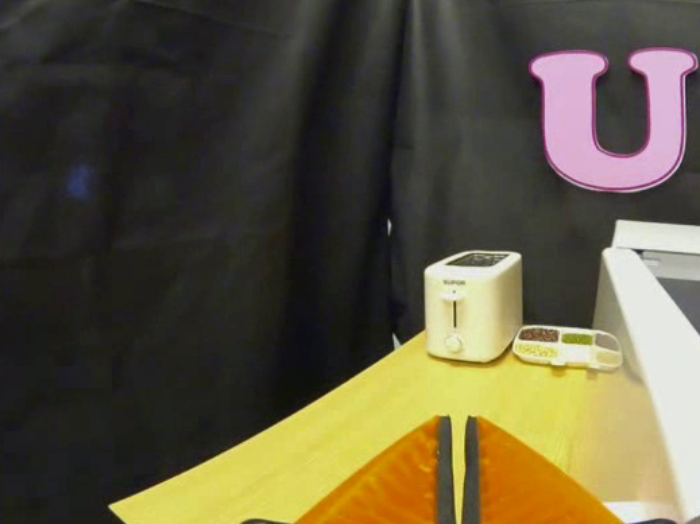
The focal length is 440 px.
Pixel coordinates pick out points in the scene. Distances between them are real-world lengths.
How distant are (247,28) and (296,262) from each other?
1.411 ft

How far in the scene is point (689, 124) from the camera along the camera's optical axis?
50.3cm

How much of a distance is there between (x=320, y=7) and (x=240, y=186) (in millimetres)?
394

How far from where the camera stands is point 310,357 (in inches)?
29.08

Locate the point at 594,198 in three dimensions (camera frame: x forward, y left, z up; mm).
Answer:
(655, -421, 124)

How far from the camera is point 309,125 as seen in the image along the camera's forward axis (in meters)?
0.684

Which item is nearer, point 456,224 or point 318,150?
point 318,150

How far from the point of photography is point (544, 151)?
2.296 feet

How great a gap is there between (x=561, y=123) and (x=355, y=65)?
16.03 inches

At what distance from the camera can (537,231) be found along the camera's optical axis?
2.425 ft

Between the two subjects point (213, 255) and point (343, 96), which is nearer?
point (213, 255)

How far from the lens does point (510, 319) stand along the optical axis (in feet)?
2.086

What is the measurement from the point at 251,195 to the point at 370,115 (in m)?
0.318

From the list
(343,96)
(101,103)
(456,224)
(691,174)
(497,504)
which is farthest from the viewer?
(456,224)

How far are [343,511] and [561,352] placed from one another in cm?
60.4

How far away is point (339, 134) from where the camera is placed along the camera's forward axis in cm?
74.1

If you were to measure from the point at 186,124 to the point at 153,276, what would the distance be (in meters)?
0.231

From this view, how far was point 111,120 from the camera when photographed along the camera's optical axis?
1.513ft

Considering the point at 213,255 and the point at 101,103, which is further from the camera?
the point at 213,255

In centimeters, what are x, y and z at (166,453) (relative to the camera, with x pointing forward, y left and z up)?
(53.0, 28.2, -30.9)

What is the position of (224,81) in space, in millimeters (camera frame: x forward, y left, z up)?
(564, 198, 289)

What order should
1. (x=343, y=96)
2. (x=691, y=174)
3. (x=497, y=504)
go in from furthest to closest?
1. (x=343, y=96)
2. (x=691, y=174)
3. (x=497, y=504)

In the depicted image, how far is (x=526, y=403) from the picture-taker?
47.5cm
